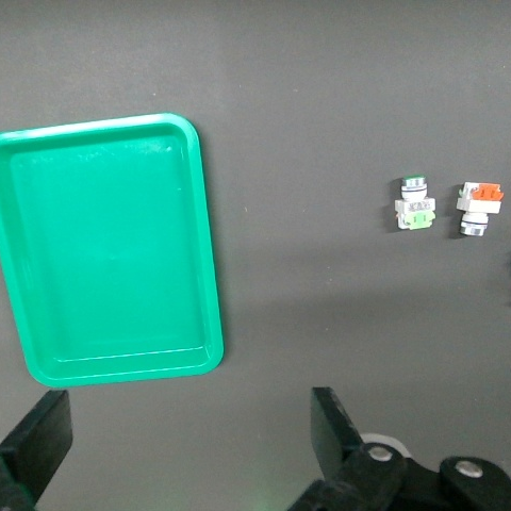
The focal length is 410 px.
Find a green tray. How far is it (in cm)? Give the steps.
Location: (98, 212)
Edges: (84, 122), (116, 381)
Size in pixels = √((116 - 84)² + (381 - 122)²) = 261 px
Physical size ≈ 33.1 cm
Distance from the camera = focal length × physical size / size in pixels = 410 × 33.1 / 261 = 52.0 cm
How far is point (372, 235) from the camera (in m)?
0.528
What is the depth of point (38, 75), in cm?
48.5
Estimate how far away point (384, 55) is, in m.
0.475
